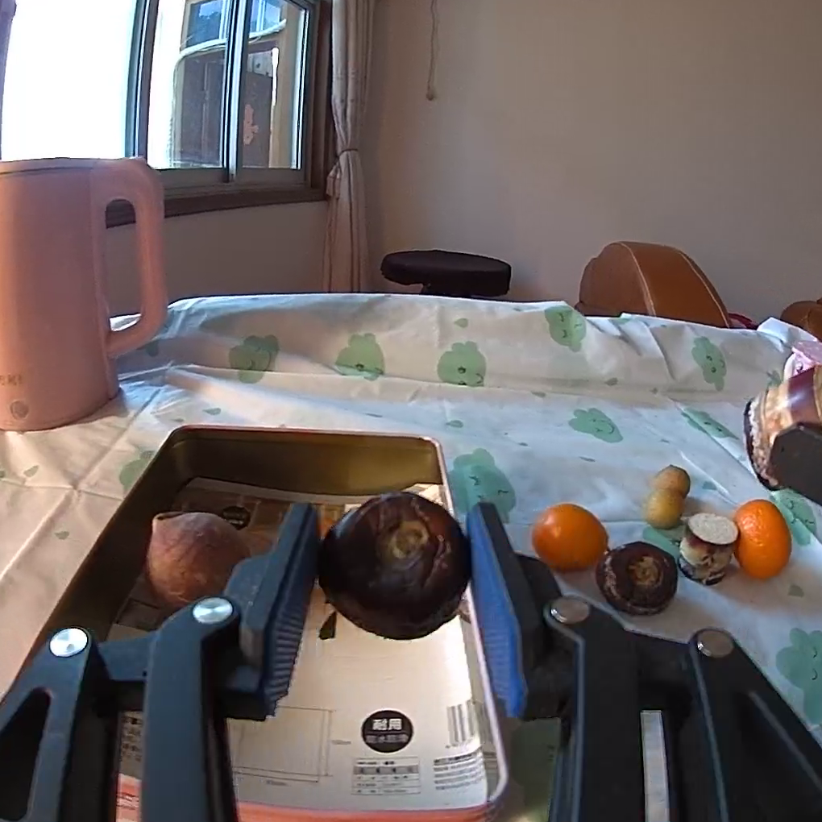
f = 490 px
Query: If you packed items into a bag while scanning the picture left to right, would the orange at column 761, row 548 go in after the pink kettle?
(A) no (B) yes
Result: B
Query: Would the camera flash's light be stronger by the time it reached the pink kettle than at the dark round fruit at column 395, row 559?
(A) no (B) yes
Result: A
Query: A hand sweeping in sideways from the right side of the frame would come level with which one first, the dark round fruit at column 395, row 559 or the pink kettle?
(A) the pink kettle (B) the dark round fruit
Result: B
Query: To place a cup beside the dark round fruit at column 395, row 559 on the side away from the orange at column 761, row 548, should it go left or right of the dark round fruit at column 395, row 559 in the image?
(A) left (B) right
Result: A
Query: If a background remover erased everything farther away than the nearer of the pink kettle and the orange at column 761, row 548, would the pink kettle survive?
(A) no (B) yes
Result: A
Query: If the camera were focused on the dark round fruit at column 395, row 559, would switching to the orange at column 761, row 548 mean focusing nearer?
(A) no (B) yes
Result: A
